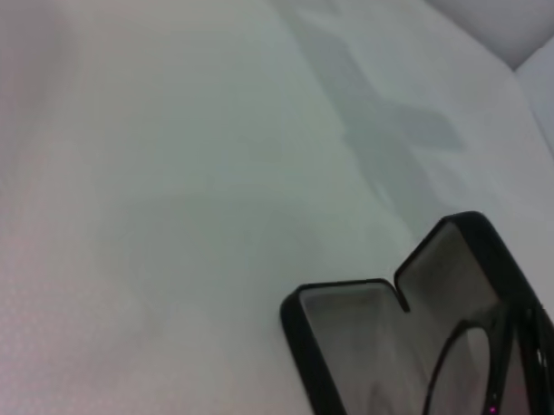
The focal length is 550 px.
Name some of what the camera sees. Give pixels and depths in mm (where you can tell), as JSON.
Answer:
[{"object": "black glasses case", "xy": [371, 344]}, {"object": "desk", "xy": [170, 217], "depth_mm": 255}]

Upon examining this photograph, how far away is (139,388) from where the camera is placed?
0.202 meters

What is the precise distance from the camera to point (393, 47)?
1.752ft

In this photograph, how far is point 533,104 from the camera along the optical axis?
63.9cm

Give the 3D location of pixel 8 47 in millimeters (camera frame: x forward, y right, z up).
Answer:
(259, -124, 74)

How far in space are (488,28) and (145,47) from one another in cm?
51.5

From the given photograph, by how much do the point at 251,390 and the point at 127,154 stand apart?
0.123 meters

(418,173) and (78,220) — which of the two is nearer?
(78,220)

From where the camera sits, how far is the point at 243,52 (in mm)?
378

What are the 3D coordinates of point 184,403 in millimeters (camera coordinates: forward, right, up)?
(208, -35, -74)

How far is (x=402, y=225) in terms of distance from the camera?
14.45 inches

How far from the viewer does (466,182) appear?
459mm

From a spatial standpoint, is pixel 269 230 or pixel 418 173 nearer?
pixel 269 230

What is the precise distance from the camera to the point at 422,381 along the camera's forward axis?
10.17 inches

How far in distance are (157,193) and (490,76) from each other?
51.8 cm

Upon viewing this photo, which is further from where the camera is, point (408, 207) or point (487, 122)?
point (487, 122)

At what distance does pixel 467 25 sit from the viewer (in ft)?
2.242

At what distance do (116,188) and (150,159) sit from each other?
2.9 cm
